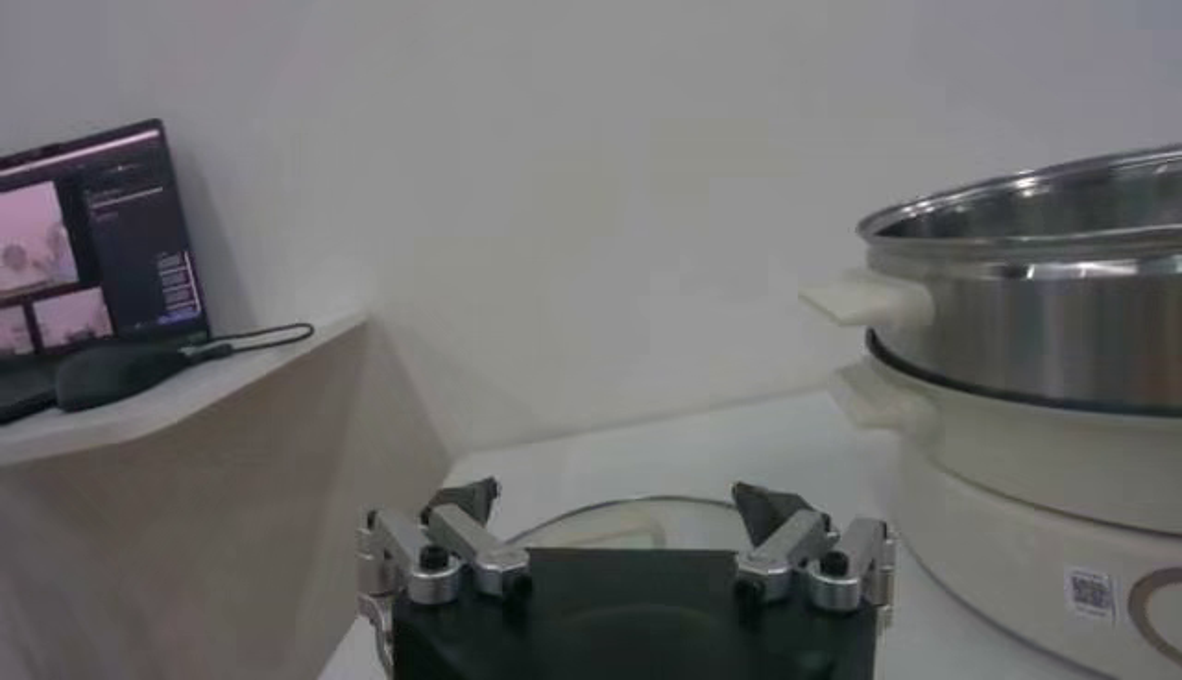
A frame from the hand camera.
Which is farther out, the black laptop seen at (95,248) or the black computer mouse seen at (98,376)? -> black laptop
